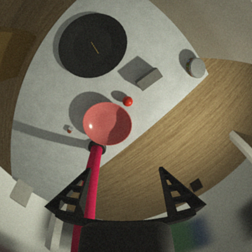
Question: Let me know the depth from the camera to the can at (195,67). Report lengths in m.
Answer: 0.336

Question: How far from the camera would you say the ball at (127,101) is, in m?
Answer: 0.395

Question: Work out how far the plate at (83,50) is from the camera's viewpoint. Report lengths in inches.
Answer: 12.7

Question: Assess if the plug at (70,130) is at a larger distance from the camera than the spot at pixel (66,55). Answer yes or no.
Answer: Yes

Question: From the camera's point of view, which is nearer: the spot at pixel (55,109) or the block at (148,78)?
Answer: block at (148,78)

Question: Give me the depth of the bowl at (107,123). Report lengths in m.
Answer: 0.476

